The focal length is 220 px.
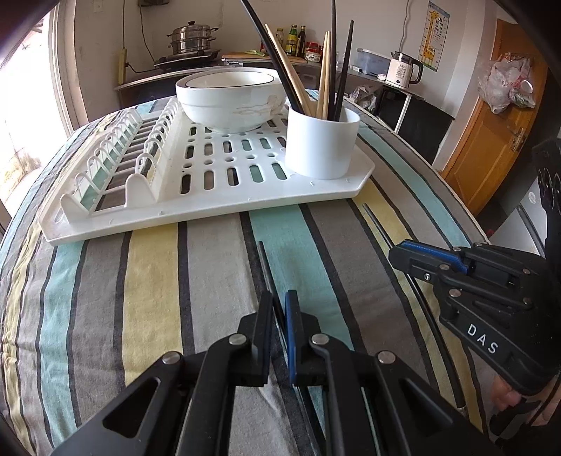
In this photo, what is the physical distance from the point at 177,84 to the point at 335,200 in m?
0.243

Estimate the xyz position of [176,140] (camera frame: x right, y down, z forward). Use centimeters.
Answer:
(-13.1, -13.1, 23.8)

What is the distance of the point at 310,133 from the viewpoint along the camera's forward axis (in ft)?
0.532

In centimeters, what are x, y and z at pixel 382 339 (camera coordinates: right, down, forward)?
(7.1, 6.6, 12.2)

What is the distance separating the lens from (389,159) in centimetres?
27.0

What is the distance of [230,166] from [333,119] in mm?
114

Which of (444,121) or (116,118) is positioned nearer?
(116,118)

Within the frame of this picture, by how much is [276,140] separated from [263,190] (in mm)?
106

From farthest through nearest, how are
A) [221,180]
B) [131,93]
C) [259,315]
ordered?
1. [131,93]
2. [221,180]
3. [259,315]

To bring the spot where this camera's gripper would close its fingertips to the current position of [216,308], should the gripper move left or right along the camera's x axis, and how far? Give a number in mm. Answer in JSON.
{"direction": "left", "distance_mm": 38}

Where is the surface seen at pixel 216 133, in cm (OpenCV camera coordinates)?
(-8.1, -14.2, 25.4)

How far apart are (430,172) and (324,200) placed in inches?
9.16

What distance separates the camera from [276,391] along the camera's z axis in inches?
3.93

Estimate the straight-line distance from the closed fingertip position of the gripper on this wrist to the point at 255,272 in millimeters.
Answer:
25

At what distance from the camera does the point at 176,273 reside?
0.138 meters

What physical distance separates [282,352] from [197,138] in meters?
0.257

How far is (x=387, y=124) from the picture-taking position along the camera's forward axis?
1.241 m

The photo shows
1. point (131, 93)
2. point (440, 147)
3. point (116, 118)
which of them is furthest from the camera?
point (440, 147)

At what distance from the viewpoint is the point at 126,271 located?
0.434 feet

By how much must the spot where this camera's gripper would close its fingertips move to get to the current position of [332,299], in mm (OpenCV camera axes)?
(37, 4, 8)

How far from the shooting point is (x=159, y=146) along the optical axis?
195 mm

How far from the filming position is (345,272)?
152 mm

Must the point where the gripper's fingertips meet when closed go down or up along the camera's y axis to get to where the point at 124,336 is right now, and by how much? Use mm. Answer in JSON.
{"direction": "down", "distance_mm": 27}

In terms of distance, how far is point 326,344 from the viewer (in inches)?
2.94

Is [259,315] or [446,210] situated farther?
[446,210]

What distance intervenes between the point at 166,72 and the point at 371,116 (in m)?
1.080

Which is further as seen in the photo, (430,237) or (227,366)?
(430,237)
